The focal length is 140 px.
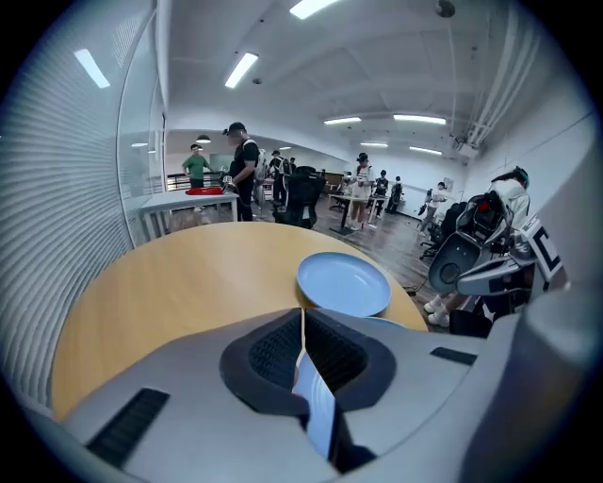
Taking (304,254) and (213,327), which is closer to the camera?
(213,327)

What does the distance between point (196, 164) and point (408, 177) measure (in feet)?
26.617

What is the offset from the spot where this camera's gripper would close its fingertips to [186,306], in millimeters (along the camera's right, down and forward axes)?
(-270, 96, 146)

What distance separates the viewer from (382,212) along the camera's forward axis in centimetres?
497.1

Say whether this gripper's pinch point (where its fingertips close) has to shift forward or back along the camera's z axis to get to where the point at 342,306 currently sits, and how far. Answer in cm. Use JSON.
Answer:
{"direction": "forward", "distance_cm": 20.8}

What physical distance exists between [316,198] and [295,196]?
0.303 metres

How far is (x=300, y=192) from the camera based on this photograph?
1.658 m

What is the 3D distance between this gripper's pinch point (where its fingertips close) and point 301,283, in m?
0.257

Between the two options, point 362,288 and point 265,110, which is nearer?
point 362,288

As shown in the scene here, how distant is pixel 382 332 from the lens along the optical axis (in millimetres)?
69

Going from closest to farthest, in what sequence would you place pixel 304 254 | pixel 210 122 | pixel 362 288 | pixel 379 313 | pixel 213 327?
pixel 213 327
pixel 379 313
pixel 362 288
pixel 304 254
pixel 210 122

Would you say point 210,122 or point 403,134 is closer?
point 210,122

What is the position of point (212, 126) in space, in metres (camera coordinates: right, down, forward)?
(-2.492, -3.183, 2.986)

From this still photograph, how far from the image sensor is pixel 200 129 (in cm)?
283.3

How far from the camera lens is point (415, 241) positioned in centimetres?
324.3

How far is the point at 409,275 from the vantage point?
1.806m

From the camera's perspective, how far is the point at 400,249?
8.638ft

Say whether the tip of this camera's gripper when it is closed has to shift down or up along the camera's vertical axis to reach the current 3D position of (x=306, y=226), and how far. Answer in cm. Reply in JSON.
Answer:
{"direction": "up", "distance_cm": 23.4}

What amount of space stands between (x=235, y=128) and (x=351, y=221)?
3019 mm

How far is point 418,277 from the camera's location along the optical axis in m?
1.777

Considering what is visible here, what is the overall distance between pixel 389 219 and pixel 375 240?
2946mm

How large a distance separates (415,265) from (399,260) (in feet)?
1.048

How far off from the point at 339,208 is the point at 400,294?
529.5 centimetres

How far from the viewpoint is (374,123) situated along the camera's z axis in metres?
4.447

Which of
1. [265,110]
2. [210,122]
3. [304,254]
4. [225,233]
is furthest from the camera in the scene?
[265,110]

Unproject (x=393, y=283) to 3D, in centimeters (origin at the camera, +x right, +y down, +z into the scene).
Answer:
(29.4, 13.8, 40.2)

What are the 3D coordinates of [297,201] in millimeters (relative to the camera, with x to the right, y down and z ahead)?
(-52, -480, 1723)
